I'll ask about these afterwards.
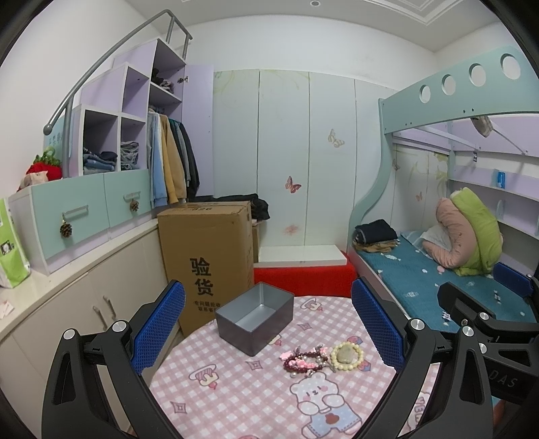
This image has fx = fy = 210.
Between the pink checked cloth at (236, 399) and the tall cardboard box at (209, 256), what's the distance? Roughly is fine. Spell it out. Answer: Seventy-eight centimetres
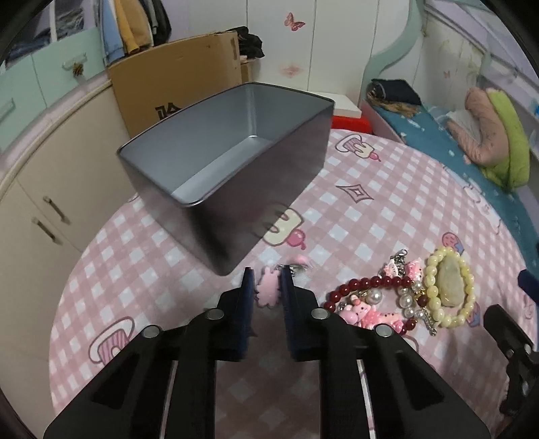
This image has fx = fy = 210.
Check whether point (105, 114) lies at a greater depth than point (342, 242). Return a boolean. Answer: True
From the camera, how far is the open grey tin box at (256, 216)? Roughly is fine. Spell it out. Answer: Twelve centimetres
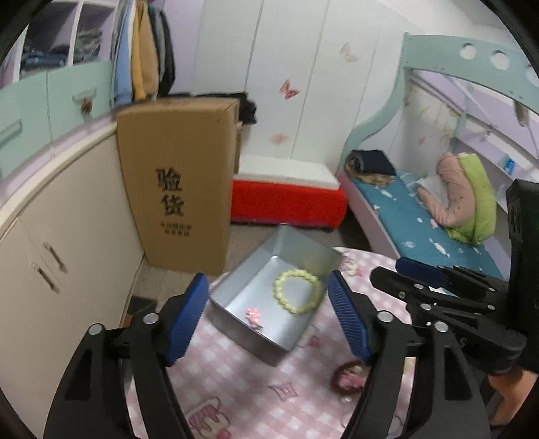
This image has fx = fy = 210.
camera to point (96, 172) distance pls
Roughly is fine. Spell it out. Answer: Fifty-two centimetres
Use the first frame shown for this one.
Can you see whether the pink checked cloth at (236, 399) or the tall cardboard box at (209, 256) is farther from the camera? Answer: The tall cardboard box
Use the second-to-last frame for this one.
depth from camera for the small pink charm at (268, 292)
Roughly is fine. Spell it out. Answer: Twelve centimetres
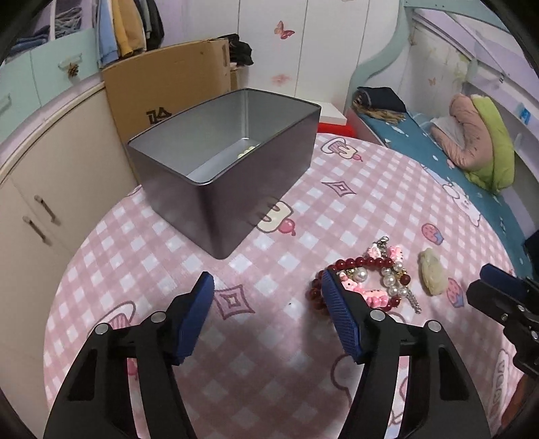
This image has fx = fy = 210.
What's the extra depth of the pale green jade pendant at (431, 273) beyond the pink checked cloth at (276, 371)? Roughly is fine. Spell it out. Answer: Three centimetres
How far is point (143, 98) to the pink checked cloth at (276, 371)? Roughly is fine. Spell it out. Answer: Eighty-two centimetres
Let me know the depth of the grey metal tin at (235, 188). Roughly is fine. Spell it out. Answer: Eleven centimetres
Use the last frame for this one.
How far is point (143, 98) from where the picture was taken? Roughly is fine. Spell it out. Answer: Fifty-four centimetres
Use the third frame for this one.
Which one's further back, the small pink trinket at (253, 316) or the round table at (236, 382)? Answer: The small pink trinket
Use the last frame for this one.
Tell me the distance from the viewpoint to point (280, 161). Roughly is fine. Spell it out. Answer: Fourteen centimetres
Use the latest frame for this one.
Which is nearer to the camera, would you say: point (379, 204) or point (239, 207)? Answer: Point (239, 207)
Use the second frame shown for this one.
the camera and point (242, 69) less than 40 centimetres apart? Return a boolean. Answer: False
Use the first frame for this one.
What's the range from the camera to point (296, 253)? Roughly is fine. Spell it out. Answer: One hundred fifty-five centimetres
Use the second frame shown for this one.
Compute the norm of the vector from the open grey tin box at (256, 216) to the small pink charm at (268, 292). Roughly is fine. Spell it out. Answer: Five centimetres
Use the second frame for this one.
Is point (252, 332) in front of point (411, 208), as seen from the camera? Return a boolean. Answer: True
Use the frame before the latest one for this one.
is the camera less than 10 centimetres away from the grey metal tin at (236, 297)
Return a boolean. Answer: False
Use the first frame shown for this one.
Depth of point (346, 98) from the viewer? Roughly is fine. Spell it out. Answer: One hundred thirty-eight centimetres
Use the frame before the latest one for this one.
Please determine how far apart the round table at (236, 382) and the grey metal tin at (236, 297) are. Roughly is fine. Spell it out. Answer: Eleven centimetres
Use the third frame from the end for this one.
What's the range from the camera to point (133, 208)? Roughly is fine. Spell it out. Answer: Seventeen centimetres
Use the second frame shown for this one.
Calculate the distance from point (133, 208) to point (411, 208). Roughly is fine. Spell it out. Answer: Twenty-six centimetres
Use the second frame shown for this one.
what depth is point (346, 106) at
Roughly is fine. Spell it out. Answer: One hundred two centimetres
